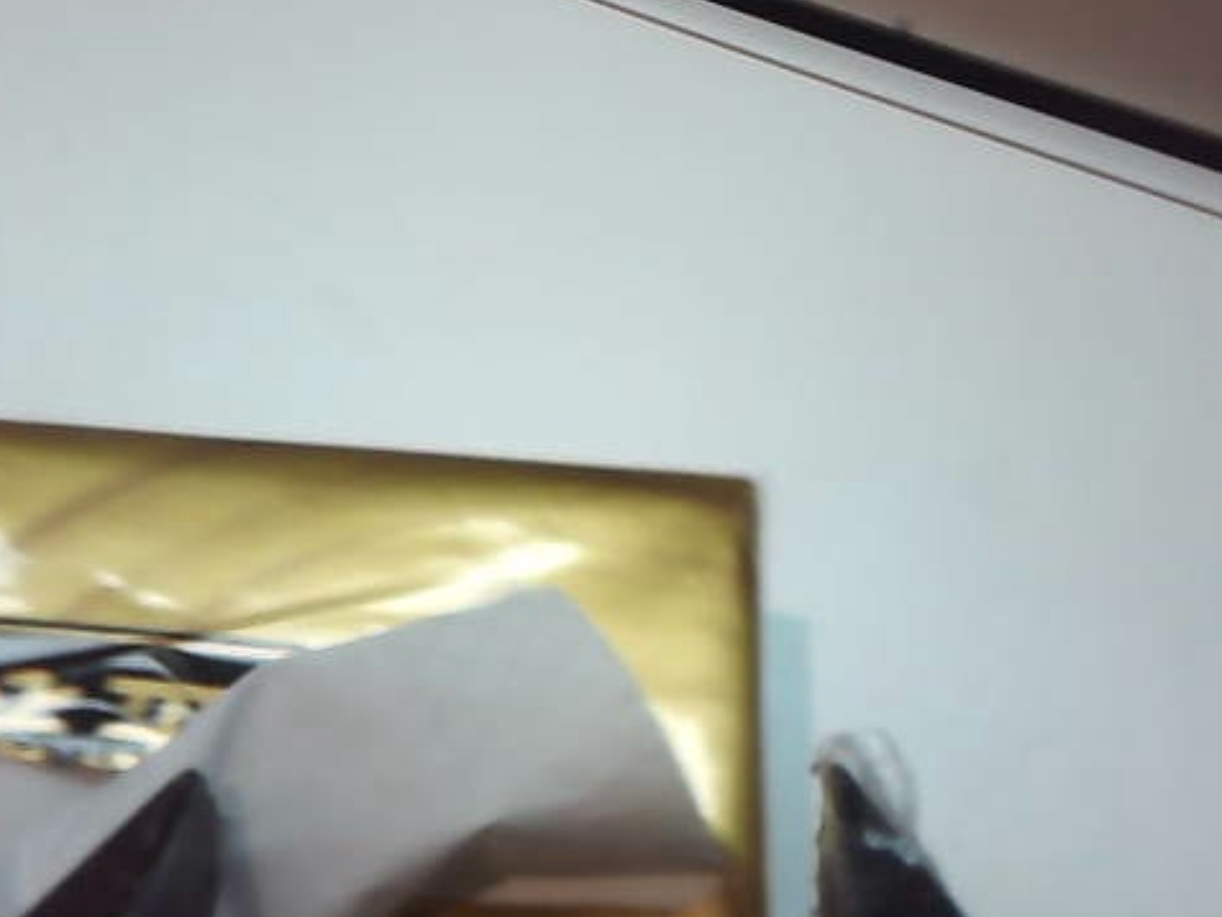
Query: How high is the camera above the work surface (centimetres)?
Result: 17.7
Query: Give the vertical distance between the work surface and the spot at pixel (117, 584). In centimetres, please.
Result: 6.2
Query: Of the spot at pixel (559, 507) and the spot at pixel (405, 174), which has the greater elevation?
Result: spot at pixel (559, 507)
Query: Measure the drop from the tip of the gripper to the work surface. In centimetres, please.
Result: 7.9
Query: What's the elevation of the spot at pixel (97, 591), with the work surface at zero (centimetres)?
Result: 6.2
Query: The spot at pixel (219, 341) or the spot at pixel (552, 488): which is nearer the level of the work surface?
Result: spot at pixel (219, 341)
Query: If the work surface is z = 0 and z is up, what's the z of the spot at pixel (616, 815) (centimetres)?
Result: 7.2
